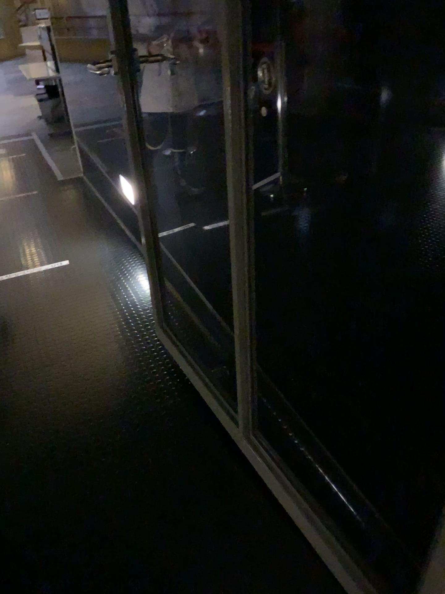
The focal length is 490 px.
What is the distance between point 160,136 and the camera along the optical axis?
1.38 meters

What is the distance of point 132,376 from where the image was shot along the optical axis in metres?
1.96

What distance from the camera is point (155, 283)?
1942 millimetres

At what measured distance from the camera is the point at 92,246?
3148 millimetres

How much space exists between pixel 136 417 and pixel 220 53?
4.10ft

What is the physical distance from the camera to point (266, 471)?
1.42 metres

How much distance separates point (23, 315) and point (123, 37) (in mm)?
1505

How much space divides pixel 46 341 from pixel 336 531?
152 cm

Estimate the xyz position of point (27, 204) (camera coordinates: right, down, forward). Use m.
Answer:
(-1.55, -0.69, 3.95)

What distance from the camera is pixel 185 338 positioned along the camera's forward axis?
6.07 feet

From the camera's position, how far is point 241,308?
124 cm

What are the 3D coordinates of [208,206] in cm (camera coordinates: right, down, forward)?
(-3, -21, 126)

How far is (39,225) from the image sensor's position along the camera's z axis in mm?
3543

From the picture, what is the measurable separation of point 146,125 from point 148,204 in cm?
29

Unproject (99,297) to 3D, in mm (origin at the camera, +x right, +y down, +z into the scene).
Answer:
(-633, 33, 2557)

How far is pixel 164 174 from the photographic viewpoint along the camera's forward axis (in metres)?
1.46

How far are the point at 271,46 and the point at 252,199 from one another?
29cm
